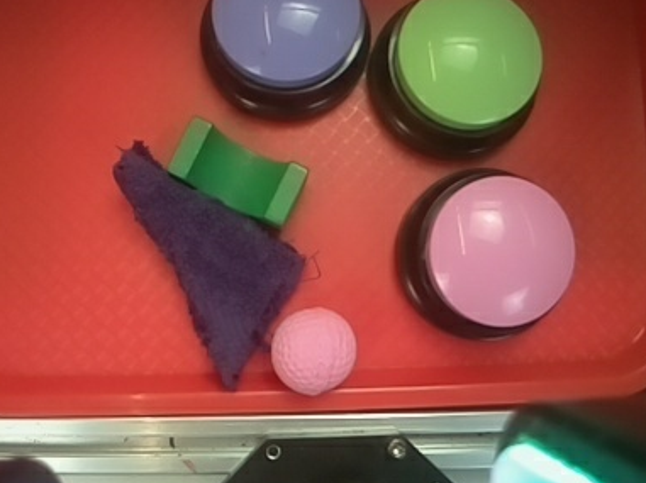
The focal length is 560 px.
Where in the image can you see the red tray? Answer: (31, 134)
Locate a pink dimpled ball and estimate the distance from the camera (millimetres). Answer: (312, 351), 257 mm
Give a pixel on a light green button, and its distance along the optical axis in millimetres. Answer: (463, 61), 273 mm
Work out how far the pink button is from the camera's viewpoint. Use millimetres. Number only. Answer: 264
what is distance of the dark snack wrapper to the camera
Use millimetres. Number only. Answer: no dark snack wrapper visible
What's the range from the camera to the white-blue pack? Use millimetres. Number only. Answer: no white-blue pack visible
